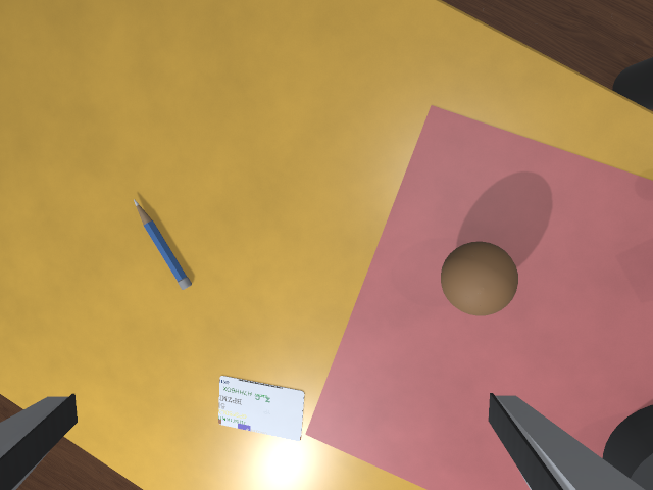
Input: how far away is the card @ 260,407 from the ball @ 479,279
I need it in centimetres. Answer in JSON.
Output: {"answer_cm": 25.2}
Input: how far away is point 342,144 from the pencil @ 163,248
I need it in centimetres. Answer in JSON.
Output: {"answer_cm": 19.1}
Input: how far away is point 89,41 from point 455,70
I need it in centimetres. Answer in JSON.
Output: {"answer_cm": 32.0}
